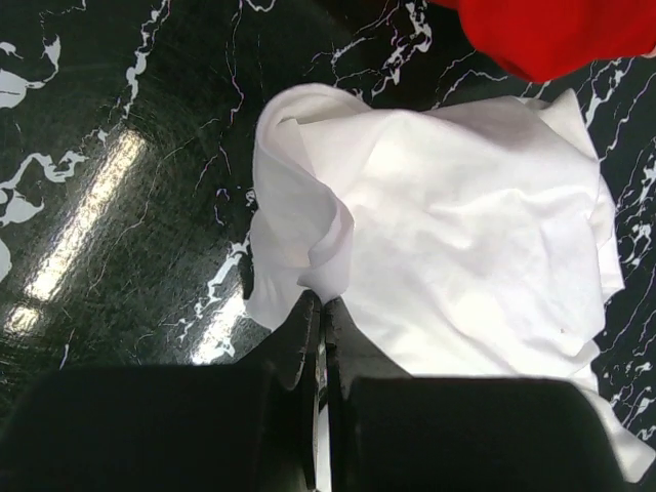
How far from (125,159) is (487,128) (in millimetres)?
225

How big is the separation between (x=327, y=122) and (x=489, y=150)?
4.27 inches

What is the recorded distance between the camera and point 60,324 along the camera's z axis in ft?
0.77

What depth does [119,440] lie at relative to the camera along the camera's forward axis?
3.1 cm

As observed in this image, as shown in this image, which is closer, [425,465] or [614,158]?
[425,465]

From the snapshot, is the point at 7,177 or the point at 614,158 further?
the point at 614,158

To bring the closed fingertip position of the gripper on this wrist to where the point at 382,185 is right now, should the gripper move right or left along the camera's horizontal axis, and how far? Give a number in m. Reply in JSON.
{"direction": "right", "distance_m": 0.036}

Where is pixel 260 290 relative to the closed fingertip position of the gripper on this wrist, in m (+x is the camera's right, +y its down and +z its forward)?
(-0.041, 0.006, 0.104)

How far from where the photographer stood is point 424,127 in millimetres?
242

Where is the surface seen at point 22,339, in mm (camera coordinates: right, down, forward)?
(-180, 53, 231)

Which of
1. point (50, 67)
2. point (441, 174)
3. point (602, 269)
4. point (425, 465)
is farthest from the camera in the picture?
point (602, 269)

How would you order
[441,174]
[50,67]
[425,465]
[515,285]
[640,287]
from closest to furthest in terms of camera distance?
[425,465], [50,67], [441,174], [515,285], [640,287]

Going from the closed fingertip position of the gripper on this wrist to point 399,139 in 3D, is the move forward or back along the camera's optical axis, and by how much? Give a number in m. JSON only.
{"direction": "forward", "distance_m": 0.095}

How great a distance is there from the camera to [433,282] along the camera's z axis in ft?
0.91

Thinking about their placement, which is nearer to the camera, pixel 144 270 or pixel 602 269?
pixel 144 270

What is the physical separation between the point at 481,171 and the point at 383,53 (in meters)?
0.10

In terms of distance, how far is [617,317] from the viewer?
1.256 feet

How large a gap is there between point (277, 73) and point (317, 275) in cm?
15.5

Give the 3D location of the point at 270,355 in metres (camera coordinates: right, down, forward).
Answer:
(-0.013, 0.022, 0.085)

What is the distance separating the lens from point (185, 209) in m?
0.24

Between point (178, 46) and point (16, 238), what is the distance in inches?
5.50

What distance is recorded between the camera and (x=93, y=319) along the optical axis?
0.24 meters

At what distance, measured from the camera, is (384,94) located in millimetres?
264

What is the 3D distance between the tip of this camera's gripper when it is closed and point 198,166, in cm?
13.7

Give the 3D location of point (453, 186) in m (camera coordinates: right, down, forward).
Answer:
(0.082, -0.042, 0.263)

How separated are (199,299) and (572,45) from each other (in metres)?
0.25

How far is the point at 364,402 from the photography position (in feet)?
0.11
